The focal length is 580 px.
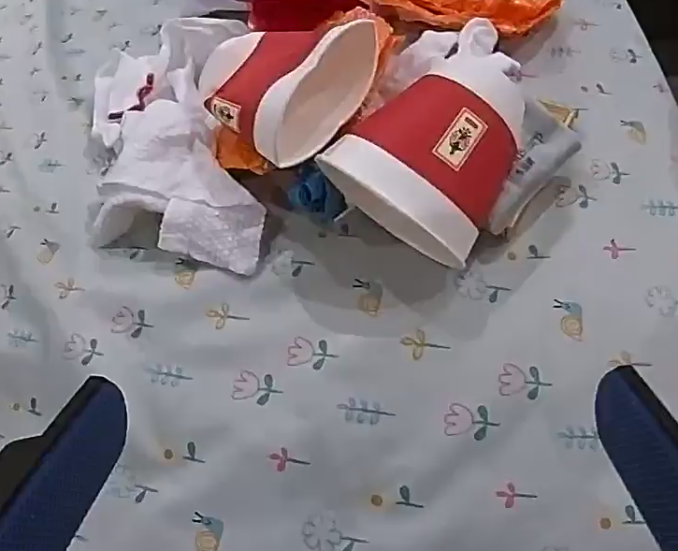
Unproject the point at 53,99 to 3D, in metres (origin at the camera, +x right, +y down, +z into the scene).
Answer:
(-0.227, -0.133, 0.400)

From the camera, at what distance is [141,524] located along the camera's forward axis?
235 millimetres

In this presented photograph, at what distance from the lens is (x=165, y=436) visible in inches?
10.11

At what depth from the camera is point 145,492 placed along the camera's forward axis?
0.244m

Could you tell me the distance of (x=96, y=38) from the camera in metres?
0.440

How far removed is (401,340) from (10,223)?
265 mm

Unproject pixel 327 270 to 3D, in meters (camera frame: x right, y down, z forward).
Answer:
(-0.006, -0.002, 0.290)

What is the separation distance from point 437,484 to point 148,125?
0.248 meters

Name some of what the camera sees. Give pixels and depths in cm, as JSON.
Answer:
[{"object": "flowered cloth", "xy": [262, 442], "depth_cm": 25.0}]

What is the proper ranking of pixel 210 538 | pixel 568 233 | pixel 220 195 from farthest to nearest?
pixel 220 195 > pixel 568 233 > pixel 210 538

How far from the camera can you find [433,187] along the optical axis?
0.813ft

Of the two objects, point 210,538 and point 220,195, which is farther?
point 220,195

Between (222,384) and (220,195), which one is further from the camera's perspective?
(220,195)

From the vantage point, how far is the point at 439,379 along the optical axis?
0.832ft

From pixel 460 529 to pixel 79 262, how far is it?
0.817ft

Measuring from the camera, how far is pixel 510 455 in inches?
9.11

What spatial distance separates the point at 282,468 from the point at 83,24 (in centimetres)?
43.4

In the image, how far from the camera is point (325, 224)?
0.305 meters
